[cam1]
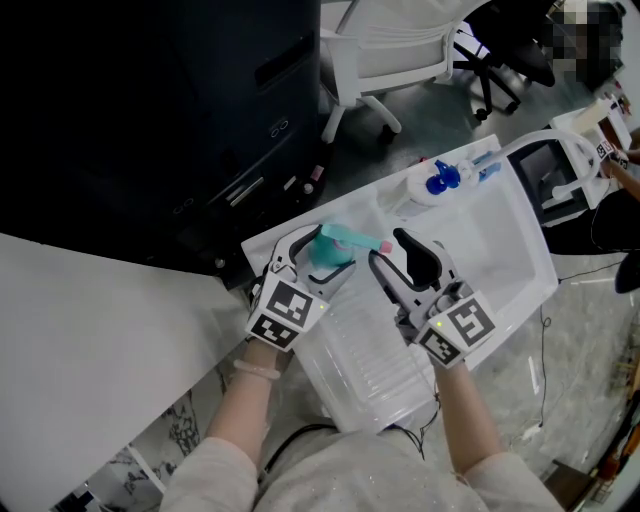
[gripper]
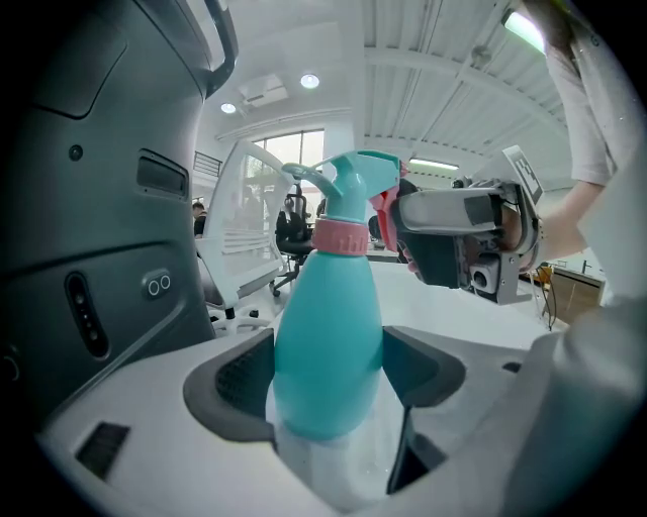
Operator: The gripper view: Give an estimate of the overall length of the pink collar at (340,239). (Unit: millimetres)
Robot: 26 mm.
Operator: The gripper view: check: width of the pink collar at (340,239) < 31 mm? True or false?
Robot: True.
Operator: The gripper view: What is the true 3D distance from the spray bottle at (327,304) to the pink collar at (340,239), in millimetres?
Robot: 29 mm.
